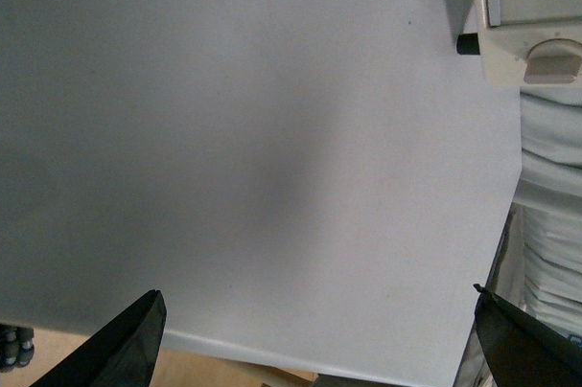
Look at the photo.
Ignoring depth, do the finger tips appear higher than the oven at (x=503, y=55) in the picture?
no
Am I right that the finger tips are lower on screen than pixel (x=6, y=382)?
no
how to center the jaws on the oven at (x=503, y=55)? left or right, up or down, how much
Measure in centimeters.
right: 16.8 centimetres; up: 2.9 centimetres
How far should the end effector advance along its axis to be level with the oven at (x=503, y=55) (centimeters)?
24.0 centimetres
